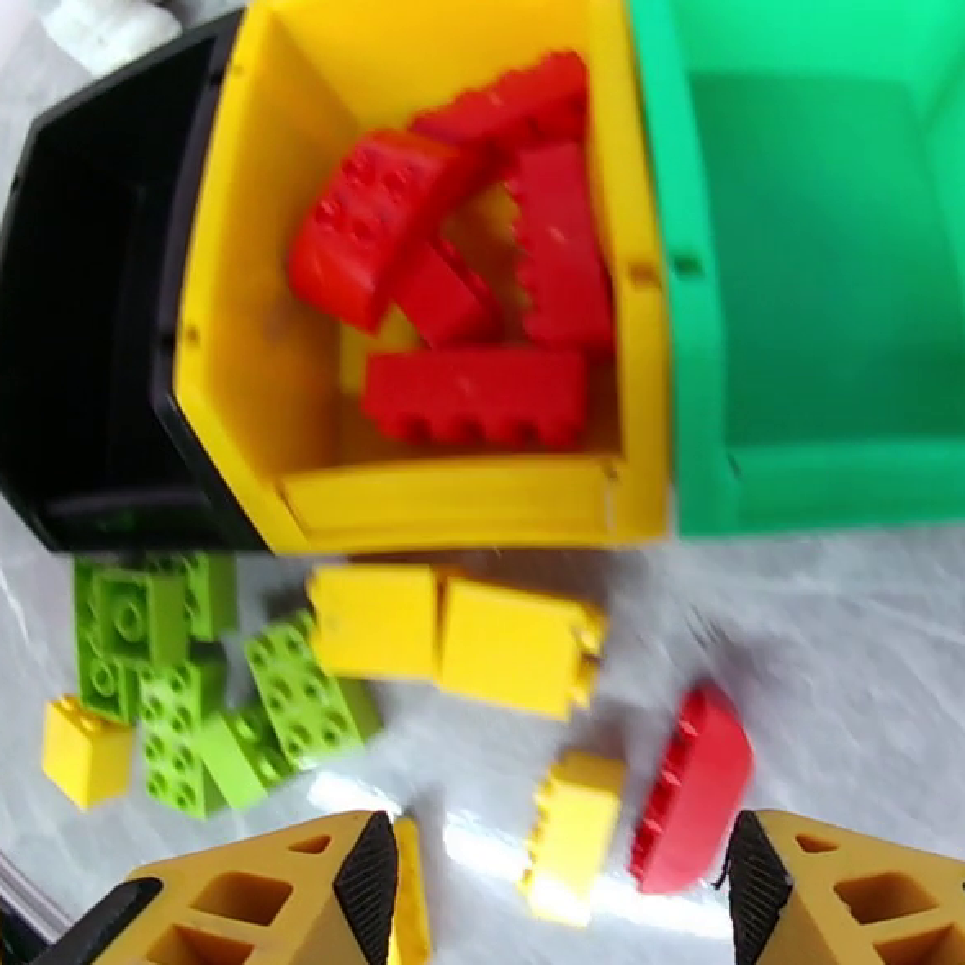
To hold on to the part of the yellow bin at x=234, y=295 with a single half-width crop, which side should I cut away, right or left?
Right
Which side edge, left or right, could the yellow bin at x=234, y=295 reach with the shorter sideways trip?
Left
